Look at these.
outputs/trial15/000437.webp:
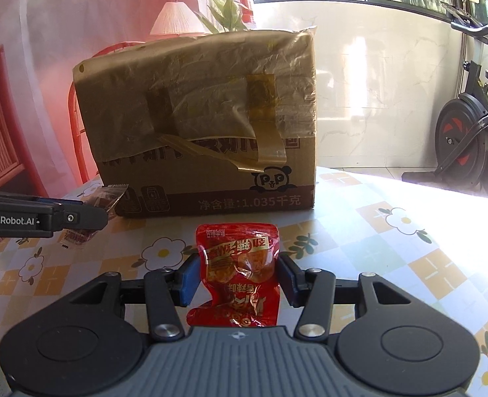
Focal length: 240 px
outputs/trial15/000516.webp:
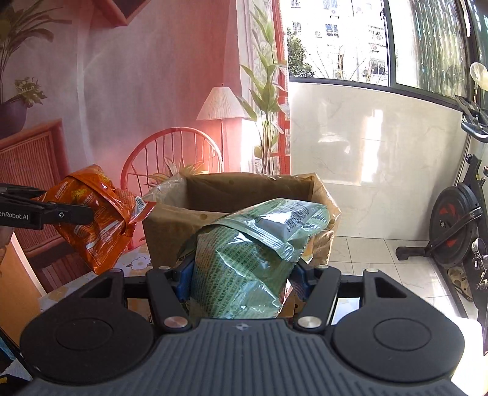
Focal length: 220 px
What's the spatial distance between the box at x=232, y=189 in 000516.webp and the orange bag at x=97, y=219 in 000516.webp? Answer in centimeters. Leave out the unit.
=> 31.8
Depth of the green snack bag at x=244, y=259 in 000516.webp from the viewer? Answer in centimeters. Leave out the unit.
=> 10.3
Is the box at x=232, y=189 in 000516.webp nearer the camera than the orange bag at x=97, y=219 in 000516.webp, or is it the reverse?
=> orange bag
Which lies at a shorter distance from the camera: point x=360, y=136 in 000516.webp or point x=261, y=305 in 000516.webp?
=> point x=261, y=305 in 000516.webp
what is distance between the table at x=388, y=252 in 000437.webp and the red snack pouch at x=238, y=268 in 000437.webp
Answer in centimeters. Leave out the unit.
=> 18.8
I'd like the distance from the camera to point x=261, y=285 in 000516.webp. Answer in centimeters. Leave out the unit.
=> 10.1
